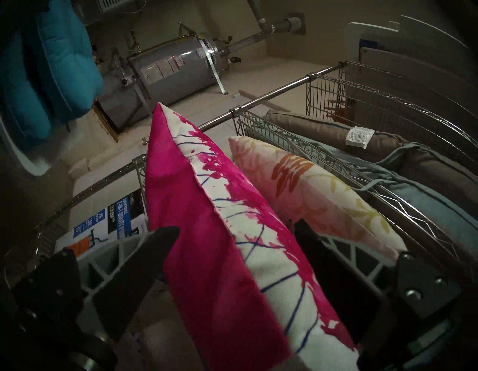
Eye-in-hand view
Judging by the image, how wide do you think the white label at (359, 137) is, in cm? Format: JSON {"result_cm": 5}
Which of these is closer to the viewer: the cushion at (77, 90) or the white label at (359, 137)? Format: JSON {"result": "cushion"}
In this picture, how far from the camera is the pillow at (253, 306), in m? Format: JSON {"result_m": 0.12}
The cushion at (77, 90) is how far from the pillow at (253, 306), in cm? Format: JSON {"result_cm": 48}
